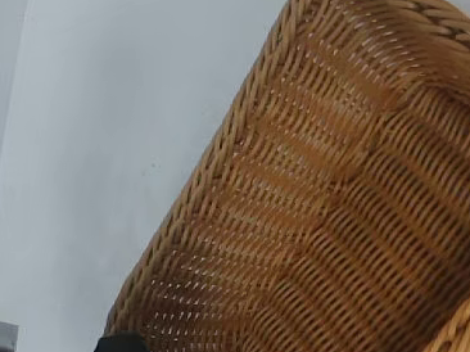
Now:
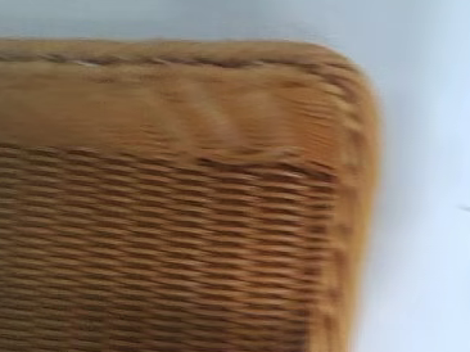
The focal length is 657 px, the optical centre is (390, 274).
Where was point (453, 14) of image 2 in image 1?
out of view
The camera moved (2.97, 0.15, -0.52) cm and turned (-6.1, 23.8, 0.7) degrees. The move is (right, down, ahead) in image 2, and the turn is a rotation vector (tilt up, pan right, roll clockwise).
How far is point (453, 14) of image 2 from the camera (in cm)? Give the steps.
Same point in image 1: out of view, so can't triangulate
Estimated depth ≈ 31.8 cm
